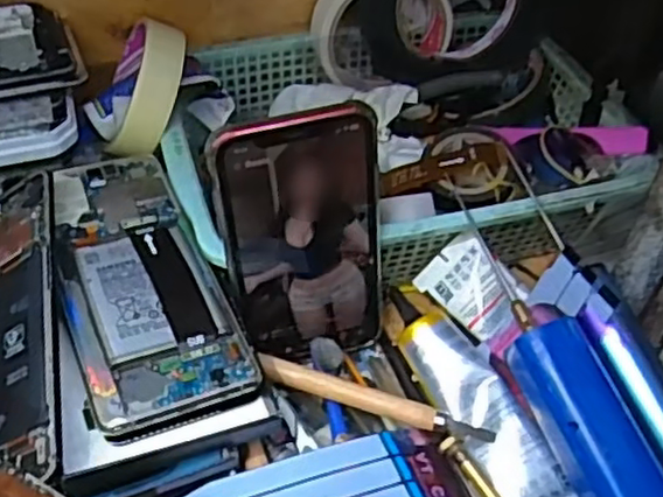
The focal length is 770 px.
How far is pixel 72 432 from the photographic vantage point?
0.334m

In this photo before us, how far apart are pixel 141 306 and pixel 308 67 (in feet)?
0.758

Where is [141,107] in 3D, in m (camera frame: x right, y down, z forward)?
(-0.107, -0.079, 0.428)

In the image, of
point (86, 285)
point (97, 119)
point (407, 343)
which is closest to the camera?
point (86, 285)

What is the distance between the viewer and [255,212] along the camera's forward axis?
355 millimetres

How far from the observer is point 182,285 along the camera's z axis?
1.236 feet

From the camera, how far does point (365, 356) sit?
0.432m

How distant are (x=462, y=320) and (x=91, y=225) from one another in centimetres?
20.4

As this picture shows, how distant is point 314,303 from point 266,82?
18.8 centimetres

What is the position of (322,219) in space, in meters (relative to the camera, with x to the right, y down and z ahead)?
(-0.004, -0.014, 0.368)

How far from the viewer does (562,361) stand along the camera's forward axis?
363 mm

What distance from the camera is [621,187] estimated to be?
418 millimetres

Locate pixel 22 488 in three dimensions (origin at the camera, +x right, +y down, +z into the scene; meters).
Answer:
(-0.093, 0.072, 0.231)

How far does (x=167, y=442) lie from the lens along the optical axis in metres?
0.339

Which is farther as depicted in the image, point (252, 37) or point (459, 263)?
point (252, 37)

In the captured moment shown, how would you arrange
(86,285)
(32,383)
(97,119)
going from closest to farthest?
(32,383) < (86,285) < (97,119)

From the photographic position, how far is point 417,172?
45.9 cm

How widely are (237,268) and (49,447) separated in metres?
0.117

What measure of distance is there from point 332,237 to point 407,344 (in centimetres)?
7.5

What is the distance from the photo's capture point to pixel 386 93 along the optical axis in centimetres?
48.5

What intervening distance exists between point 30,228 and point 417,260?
0.208 meters

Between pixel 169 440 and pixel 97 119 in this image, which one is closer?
pixel 169 440

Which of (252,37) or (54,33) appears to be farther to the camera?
(252,37)
